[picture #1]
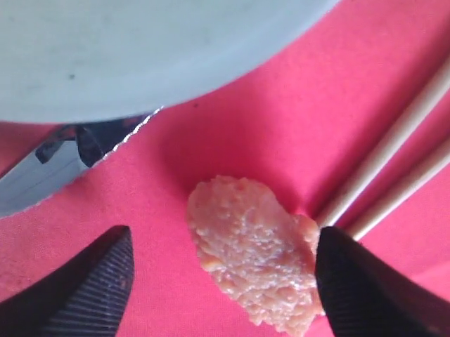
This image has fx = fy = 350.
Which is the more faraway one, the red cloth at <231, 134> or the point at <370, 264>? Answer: The red cloth at <231, 134>, by depth.
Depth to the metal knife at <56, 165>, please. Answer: I'd estimate 11.7cm.
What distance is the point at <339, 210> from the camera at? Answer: 13.7cm.
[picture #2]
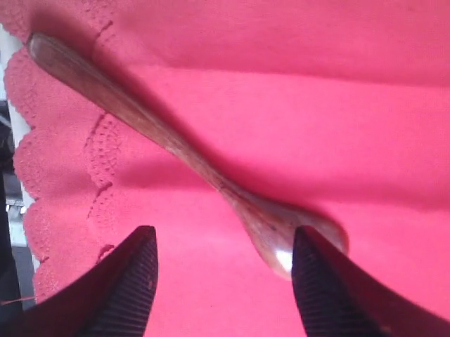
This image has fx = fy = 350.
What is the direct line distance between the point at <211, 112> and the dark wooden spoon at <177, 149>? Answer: Roughly 2.4cm.
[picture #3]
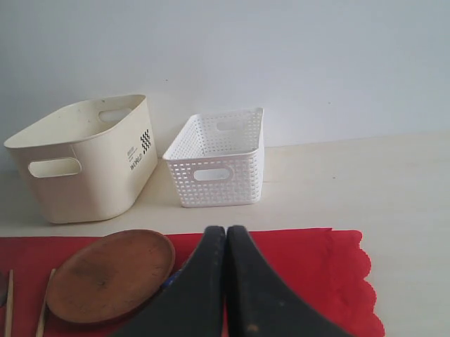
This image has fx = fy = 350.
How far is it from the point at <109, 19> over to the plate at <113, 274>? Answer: 45.8cm or so.
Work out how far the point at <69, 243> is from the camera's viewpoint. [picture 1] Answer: Close to 13.4cm.
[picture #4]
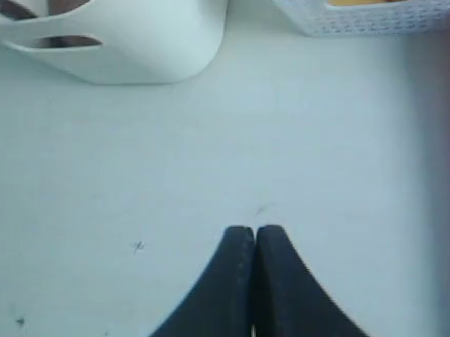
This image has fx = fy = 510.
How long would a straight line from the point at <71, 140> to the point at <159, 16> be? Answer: About 17.5cm.
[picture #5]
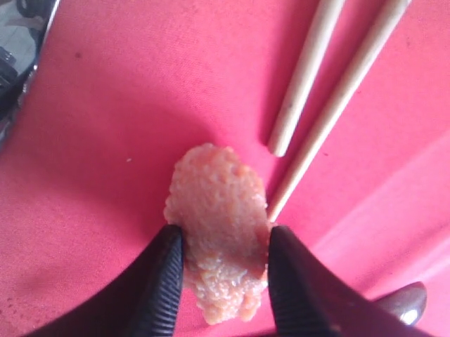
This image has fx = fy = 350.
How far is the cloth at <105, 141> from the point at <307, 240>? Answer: It comes to 9.7cm.
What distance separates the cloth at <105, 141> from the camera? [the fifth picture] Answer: Its depth is about 10.8cm.
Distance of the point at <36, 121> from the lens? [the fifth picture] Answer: About 10.0cm.
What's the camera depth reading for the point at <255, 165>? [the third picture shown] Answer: Its depth is about 50.4cm.
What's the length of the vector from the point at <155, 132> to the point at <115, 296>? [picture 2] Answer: Straight line: 9.1cm.
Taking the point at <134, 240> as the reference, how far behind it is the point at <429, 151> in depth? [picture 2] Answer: About 5.6cm further away.
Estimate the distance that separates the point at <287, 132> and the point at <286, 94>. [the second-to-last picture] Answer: Just about 3.1cm.
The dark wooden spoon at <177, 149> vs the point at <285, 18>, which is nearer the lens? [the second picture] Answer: The point at <285, 18>, by the look of it.
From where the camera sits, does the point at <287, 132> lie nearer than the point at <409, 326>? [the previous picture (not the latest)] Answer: No.
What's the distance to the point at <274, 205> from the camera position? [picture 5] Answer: It's roughly 13.6cm from the lens.
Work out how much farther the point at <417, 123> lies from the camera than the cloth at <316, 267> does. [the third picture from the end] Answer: Approximately 28.5cm.
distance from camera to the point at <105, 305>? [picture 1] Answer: Estimated at 9.5cm.
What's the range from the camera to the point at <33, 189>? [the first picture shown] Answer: The point at <33, 189> sits about 12.0cm away.
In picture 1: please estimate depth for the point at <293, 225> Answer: Its depth is about 12.3cm.
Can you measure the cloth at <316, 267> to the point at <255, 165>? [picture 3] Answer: ~17.6cm
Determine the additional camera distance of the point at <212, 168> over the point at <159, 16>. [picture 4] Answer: 6.1cm, approximately.
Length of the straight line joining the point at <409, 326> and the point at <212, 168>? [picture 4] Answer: My estimate is 17.8cm.
